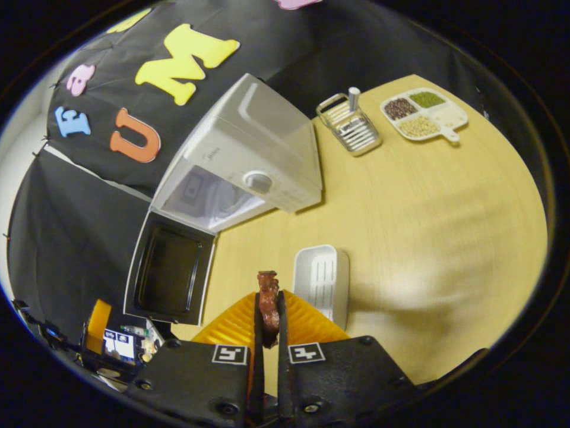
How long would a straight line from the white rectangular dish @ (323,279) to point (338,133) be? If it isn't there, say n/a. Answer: 28.6 cm.
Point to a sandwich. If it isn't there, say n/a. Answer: n/a
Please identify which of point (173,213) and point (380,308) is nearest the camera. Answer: Point (380,308).
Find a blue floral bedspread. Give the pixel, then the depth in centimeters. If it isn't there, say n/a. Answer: n/a
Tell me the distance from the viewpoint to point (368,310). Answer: 21.6 cm.
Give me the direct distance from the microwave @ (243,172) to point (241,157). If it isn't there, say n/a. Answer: 2.9 cm.
